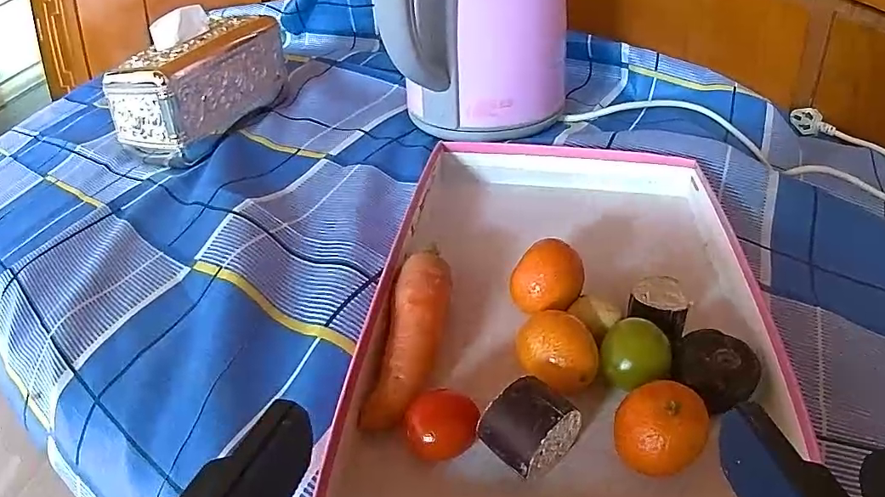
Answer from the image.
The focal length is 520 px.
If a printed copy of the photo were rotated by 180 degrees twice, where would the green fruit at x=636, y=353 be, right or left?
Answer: Right.
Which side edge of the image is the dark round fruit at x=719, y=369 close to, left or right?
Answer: Right.
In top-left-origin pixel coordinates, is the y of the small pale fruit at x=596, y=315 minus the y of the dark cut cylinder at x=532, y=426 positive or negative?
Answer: Negative.
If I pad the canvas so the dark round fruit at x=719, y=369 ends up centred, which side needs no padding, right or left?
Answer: Left.
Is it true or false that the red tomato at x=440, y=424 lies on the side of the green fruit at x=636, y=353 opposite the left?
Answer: False.
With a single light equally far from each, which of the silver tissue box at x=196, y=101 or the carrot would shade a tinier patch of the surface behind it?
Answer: The carrot.
